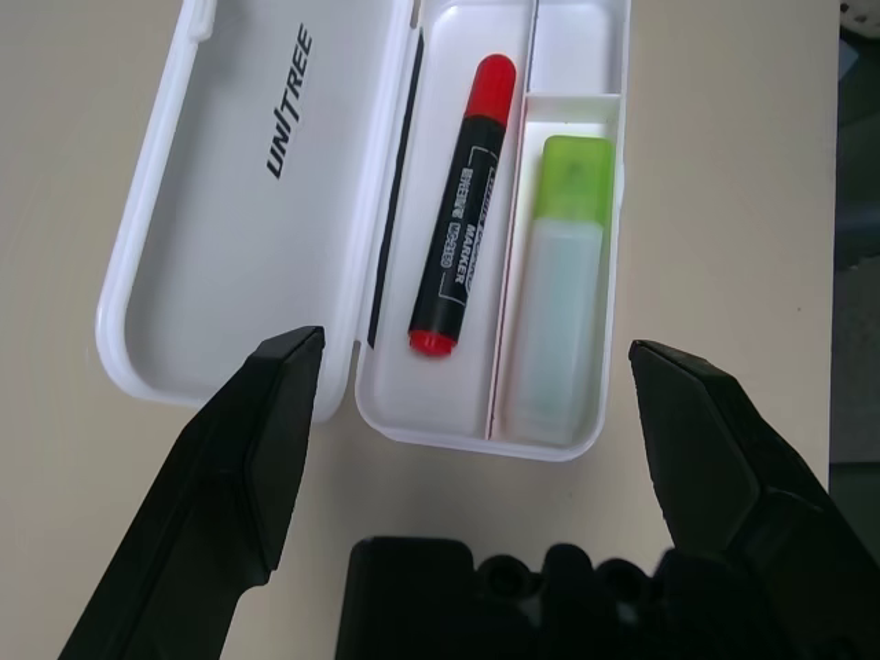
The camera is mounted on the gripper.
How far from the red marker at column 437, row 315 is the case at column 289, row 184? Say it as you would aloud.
seven centimetres
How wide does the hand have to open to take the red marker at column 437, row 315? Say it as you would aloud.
two centimetres
